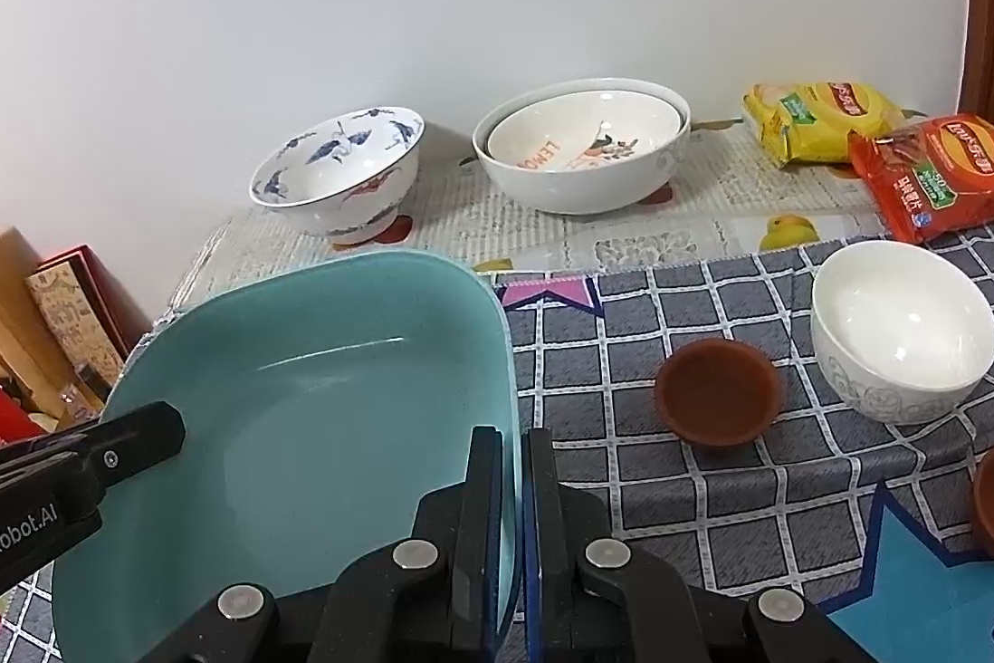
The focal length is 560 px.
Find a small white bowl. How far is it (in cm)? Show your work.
Location: (591, 128)
Opposite edges: (487, 145), (679, 114)
Size in pixels = sqrt((679 - 487)^2 + (145 - 114)^2) = 194 px
Physical size: about 18.3 cm
Depth = focal length * physical size / size in pixels = 560 * 18.3 / 194 = 52.8 cm
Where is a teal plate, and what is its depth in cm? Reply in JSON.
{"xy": [329, 394], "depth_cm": 18.3}
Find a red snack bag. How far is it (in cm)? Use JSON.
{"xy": [949, 173], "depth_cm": 34.7}
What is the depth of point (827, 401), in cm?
29.6
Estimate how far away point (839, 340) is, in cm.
29.8
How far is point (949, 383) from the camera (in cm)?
24.7
